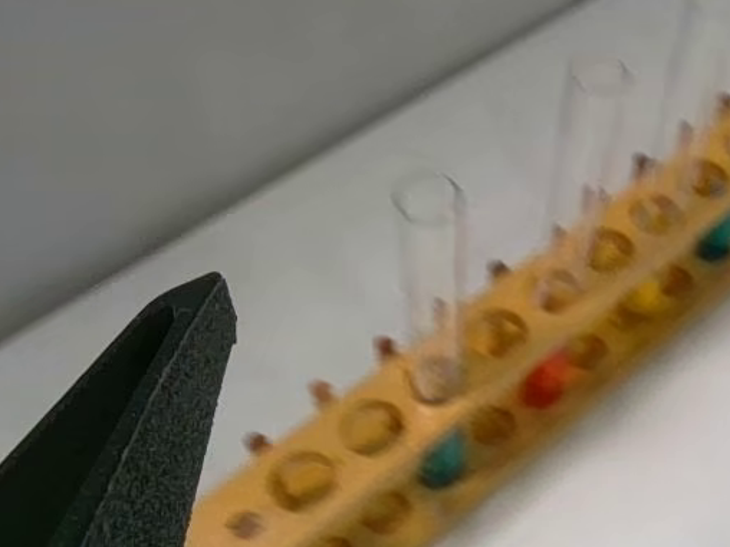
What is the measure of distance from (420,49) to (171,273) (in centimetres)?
18.9

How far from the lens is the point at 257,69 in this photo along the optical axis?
1.586ft

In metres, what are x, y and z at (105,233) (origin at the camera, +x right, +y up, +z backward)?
(-0.125, 0.019, -0.489)

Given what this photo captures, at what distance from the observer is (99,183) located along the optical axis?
0.468 meters

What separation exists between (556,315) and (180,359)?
0.261m

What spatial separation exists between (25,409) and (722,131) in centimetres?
34.3

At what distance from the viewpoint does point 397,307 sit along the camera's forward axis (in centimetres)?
46.5

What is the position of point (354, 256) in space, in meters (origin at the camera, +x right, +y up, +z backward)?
(-0.004, 0.008, -0.490)

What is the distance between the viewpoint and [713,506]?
0.377 meters

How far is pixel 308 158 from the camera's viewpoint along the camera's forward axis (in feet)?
1.783

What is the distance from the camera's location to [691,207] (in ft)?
1.224

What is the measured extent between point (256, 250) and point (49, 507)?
416mm

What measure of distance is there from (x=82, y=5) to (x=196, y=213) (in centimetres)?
13.5

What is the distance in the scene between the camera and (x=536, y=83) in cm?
55.7

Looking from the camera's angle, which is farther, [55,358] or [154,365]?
[55,358]

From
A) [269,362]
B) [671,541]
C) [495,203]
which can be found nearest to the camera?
[671,541]

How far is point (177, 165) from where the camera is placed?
49.1 centimetres

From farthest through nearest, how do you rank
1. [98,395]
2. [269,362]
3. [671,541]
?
1. [269,362]
2. [671,541]
3. [98,395]

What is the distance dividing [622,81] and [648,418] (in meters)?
0.181

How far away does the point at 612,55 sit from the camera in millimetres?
566

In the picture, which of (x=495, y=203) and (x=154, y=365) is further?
(x=495, y=203)

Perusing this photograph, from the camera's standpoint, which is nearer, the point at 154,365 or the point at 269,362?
the point at 154,365

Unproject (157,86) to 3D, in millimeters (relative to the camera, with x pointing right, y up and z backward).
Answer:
(-93, 85, -455)
